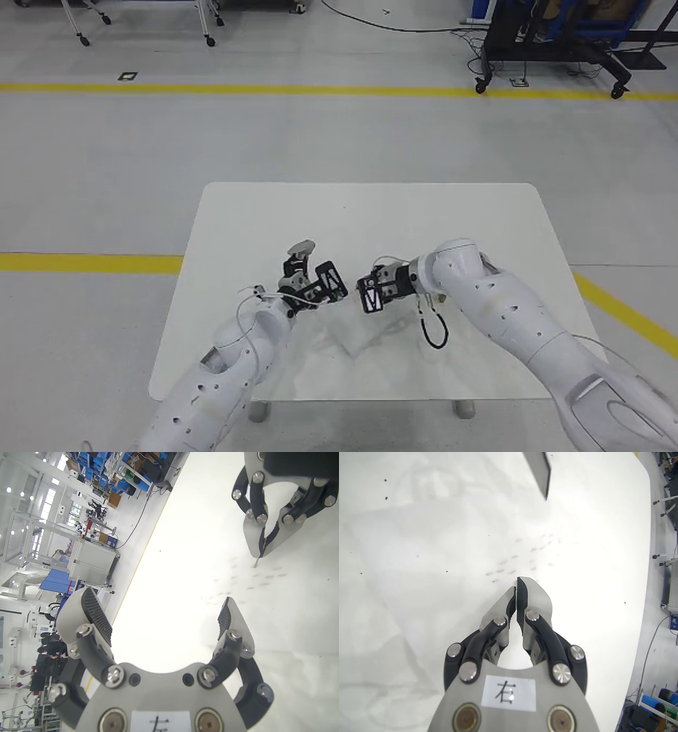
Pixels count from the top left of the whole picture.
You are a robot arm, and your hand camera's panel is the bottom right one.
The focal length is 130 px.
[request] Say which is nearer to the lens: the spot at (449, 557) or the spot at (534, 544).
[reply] spot at (449, 557)
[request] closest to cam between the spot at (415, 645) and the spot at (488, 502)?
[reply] spot at (415, 645)
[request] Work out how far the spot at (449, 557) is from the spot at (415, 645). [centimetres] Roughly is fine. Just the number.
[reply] 32
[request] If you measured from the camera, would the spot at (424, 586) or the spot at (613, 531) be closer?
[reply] spot at (424, 586)
